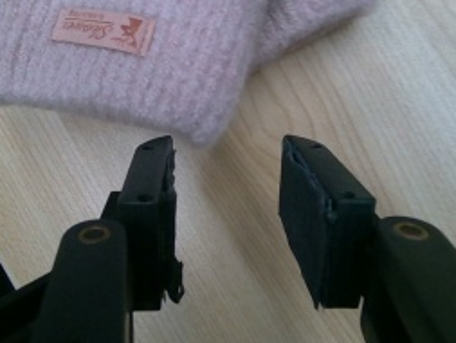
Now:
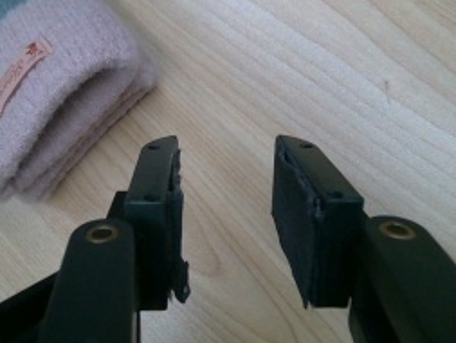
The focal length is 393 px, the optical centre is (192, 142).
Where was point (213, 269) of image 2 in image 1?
hidden
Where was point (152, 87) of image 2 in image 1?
[351, 17]
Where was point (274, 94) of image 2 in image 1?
out of view
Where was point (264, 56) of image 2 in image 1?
out of view
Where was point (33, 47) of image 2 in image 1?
moved
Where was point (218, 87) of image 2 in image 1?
[434, 38]
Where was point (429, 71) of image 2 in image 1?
out of view
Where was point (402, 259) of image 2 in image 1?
on the gripper
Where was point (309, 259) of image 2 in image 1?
on the gripper
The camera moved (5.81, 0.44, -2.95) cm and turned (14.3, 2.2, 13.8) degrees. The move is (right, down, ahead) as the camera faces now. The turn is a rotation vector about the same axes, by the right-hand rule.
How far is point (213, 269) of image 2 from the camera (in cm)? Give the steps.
Same point in image 1: hidden, so can't triangulate
Estimated depth ≈ 15.5 cm
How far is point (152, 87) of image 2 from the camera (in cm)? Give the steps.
Same point in image 1: (351, 17)
Lens distortion: small
With the camera's turn undone = (351, 17) rotated by (-14.3, -2.2, -13.8) degrees = (305, 89)
Parallax in x = 305 − 152 = 153 px
Pixels from centre = 305 − 192 = 113 px
Depth = (focal length × move right − pixels from centre × move ahead) ÷ parallax = (393 × 5.81 − 113 × (-2.95)) ÷ 153 = (2283.33 − (-333.35)) ÷ 153 = 2616.68 ÷ 153 = 17.1 cm
